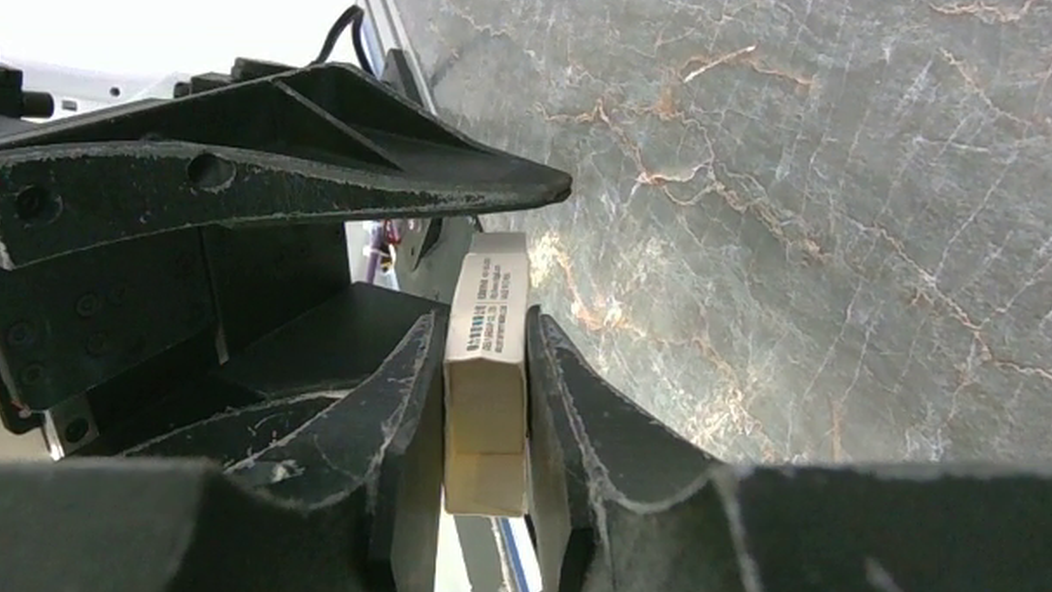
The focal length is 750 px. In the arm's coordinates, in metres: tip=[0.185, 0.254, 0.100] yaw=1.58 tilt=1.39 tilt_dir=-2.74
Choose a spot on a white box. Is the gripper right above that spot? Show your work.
White box: at (485, 384)
Spot straight below the gripper: (831, 350)
Gap right in the picture: about 0.023 m, after correcting for the viewing angle (in raw pixels, the point is left of the landing spot)
Gap up in the picture: about -0.013 m
Picture right, in the arm's axes = (cos(yaw), sin(yaw)) = (cos(1.58), sin(1.58)) = (-0.009, 1.000)
Picture up, in the arm's axes = (-sin(yaw), cos(yaw)) = (-1.000, -0.009)
Move = gap right * picture right + gap up * picture up = 0.023 * (-0.009, 1.000) + (-0.013) * (-1.000, -0.009) = (0.013, 0.023) m
New position = tip + move = (0.185, 0.254) + (0.013, 0.023) = (0.198, 0.277) m
Length of the move = sqrt(0.013^2 + 0.023^2) = 0.026 m
Lined up (within 0.02 m)? 0.026 >= 0.02, so no
